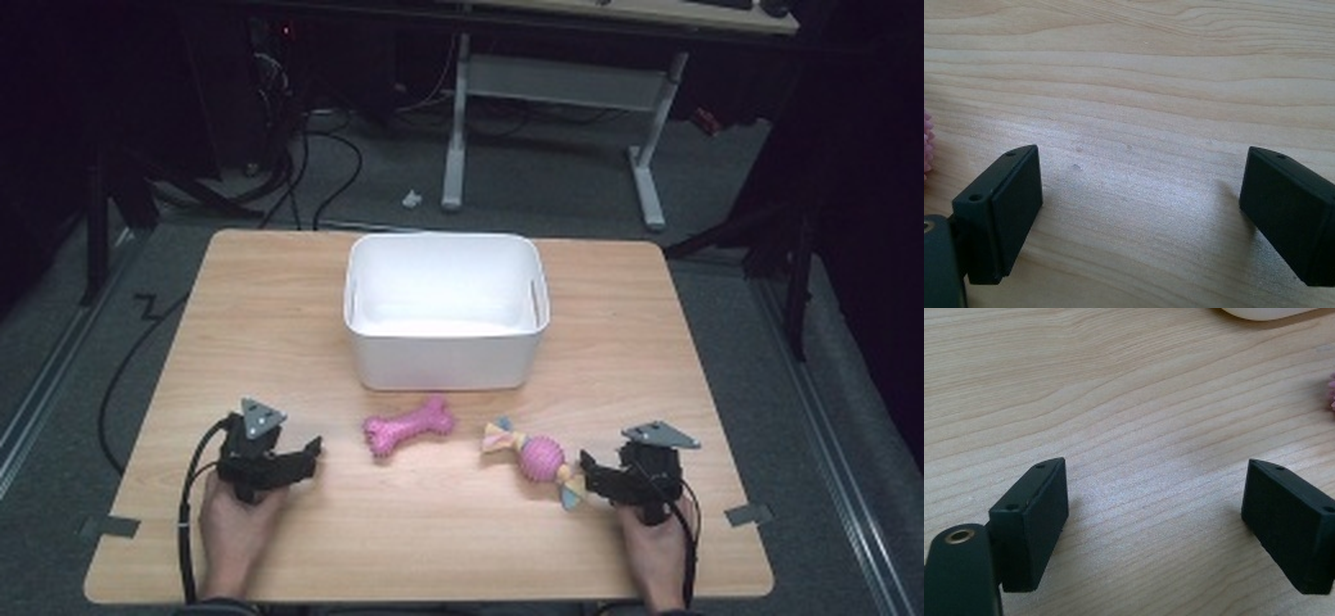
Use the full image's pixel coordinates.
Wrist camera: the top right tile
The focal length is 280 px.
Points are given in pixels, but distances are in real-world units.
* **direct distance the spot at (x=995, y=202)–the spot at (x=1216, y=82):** 0.108 m
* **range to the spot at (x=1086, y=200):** 0.102 m
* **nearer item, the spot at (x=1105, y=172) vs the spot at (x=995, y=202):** The spot at (x=995, y=202)
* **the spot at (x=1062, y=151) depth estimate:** 0.111 m
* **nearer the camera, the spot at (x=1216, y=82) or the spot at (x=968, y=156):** The spot at (x=968, y=156)
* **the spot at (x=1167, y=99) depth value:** 0.125 m
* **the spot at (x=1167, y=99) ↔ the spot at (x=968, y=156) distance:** 0.086 m
